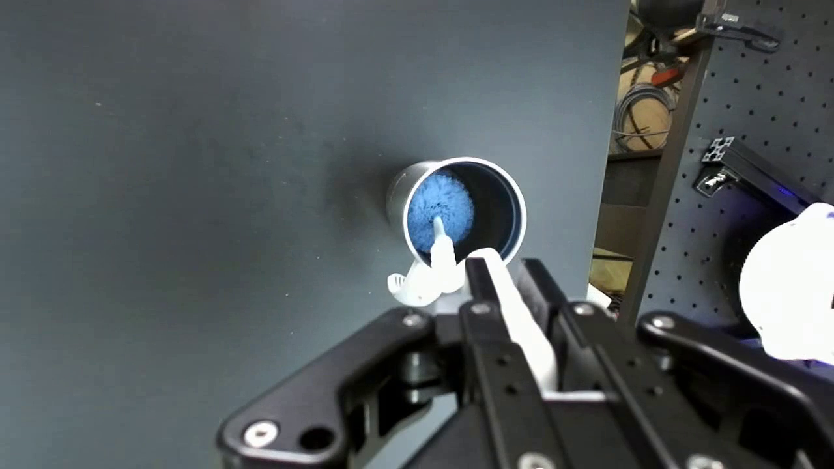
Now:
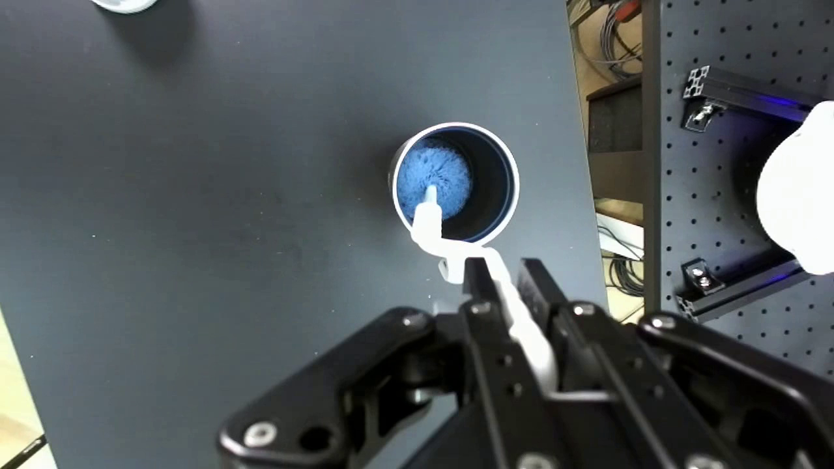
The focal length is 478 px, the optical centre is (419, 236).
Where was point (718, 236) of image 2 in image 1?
[696, 298]
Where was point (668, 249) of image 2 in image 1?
[650, 296]
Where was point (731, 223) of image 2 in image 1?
[711, 290]
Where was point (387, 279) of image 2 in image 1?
[382, 244]
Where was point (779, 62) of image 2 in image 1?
[790, 158]
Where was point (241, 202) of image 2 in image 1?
[264, 123]
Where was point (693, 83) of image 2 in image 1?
[715, 150]
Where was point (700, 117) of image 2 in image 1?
[711, 183]
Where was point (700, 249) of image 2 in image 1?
[677, 305]
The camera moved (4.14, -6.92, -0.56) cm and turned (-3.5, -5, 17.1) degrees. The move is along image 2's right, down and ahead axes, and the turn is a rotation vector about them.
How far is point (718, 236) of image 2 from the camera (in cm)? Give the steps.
Match in image 1: (696, 298)
Lens distortion: small
Corrected for the turn = (696, 298) rotated by (3.5, 5, -17.1) degrees = (756, 176)
Disparity in y = 176 - 236 = -60 px
Pixels from centre = 176 - 236 = -60 px
Depth = (focal length * move down - pixels from centre * move ahead) / disparity = (478 * (-6.92) - (-60) * (-0.56)) / (-60) = (-3307.76 - 33.6) / (-60) = -3341.36 / (-60) = 55.7 cm
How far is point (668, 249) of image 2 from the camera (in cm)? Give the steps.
Match in image 1: (650, 296)
Lens distortion: small
Corrected for the turn = (650, 296) rotated by (3.5, 5, -17.1) degrees = (706, 189)
Disparity in y = 189 - 249 = -60 px
Pixels from centre = 189 - 236 = -47 px
Depth = (focal length * move down - pixels from centre * move ahead) / disparity = (478 * (-6.92) - (-47) * (-0.56)) / (-60) = (-3307.76 - 26.32) / (-60) = -3334.08 / (-60) = 55.6 cm
